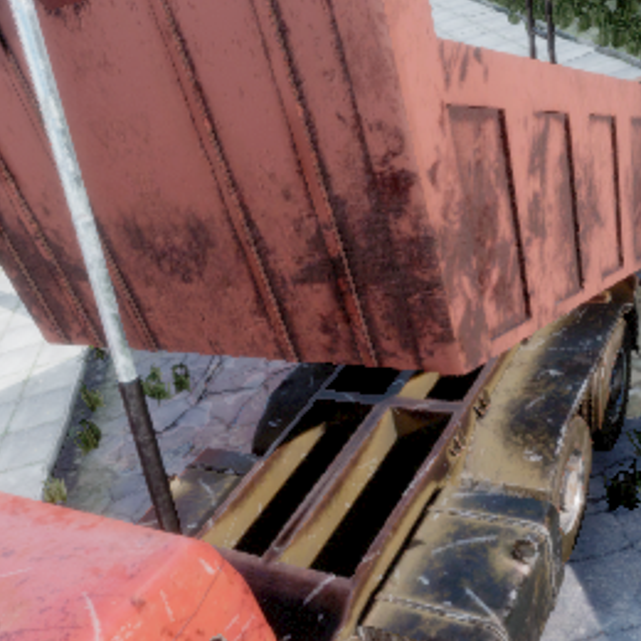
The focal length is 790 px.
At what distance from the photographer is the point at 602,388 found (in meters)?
7.20

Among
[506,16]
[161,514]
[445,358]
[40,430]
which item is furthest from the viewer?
[506,16]

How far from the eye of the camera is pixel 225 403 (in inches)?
415

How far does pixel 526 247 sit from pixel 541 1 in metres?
24.9

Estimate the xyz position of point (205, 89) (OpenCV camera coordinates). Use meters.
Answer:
(-0.51, -0.98, 3.64)

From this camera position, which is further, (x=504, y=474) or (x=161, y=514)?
(x=504, y=474)

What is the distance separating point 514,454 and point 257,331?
8.85ft

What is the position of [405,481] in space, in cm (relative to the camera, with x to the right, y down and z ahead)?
(73, 145, 682)

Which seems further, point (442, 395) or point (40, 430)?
point (40, 430)

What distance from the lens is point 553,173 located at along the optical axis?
4.95 meters

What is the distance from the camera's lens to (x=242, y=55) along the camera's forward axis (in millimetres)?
3453

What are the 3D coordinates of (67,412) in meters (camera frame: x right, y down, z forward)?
(-3.65, 1.38, 11.09)

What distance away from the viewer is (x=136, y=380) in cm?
404

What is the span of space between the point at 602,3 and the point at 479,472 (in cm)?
2257

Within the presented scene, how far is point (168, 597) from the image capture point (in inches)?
92.3

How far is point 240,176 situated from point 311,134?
1.57ft

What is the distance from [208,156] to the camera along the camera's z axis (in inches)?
150

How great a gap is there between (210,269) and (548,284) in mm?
2059

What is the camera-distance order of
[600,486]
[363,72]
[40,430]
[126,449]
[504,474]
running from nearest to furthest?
1. [363,72]
2. [504,474]
3. [600,486]
4. [126,449]
5. [40,430]

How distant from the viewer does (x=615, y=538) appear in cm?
687

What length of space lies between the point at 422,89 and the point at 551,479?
357 cm

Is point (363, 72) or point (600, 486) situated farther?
point (600, 486)

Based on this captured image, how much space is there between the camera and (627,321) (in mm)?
8070
